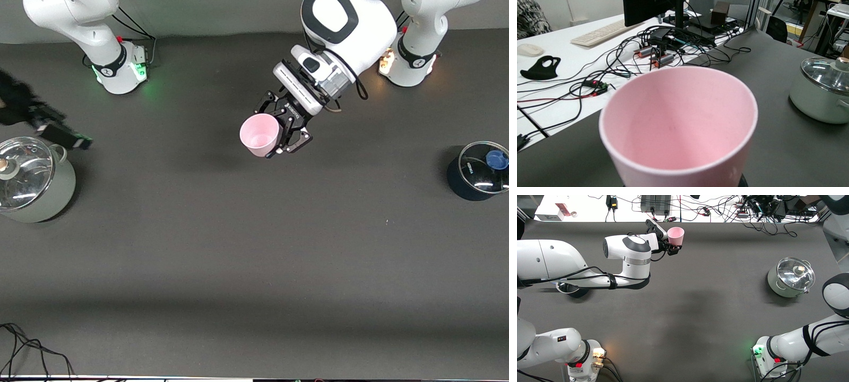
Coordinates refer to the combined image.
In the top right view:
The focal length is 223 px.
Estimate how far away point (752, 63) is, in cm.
102.9
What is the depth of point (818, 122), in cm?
75.4
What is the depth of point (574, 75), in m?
0.856
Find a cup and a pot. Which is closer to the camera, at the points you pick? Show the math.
Cup: pixel (680, 148), depth ~ 16.0 cm
Pot: pixel (832, 91), depth ~ 65.9 cm
Compare the depths: 16.0 < 65.9
Closer to the camera: cup
